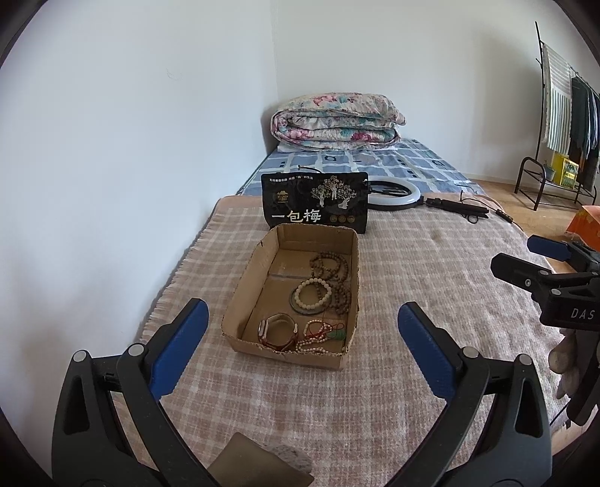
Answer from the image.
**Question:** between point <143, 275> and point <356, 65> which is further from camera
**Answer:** point <356, 65>

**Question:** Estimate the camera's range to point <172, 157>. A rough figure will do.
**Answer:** around 45 cm

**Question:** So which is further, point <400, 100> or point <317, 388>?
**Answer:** point <400, 100>

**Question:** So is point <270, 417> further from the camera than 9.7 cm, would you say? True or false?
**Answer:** true

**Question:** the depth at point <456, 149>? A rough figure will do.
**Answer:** around 149 cm

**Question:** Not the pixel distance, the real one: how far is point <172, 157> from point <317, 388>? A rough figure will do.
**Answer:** around 53 cm

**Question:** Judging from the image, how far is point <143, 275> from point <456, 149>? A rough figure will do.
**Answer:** around 210 cm

